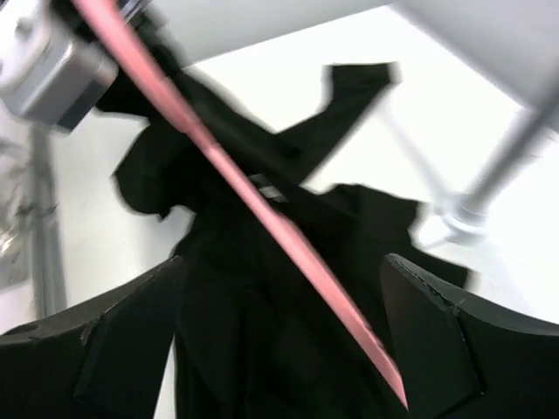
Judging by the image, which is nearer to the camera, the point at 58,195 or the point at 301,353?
the point at 301,353

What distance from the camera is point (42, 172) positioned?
0.505 meters

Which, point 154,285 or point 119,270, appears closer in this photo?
point 154,285

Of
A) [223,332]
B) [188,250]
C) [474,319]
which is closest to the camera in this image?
[474,319]

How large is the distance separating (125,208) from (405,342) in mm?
431

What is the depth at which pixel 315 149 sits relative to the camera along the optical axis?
488mm

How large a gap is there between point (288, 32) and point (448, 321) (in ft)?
2.445

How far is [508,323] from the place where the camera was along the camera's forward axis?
7.3 cm

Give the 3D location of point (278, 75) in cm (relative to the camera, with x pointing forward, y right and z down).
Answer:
(59.5, -1.0, -23.7)

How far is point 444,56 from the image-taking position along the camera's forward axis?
60.0 cm

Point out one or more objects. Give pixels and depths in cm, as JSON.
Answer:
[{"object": "shirt", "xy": [237, 332], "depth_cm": 32.1}]

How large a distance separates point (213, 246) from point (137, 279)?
0.859 feet

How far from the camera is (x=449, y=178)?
0.455 metres

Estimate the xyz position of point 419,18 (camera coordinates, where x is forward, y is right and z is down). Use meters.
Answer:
(0.671, 0.268, -0.382)

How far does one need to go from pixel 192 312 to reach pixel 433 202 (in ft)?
1.039

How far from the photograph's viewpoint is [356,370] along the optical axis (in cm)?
31.7

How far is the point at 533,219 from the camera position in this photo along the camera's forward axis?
415mm

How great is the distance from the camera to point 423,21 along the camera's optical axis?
66.7 centimetres
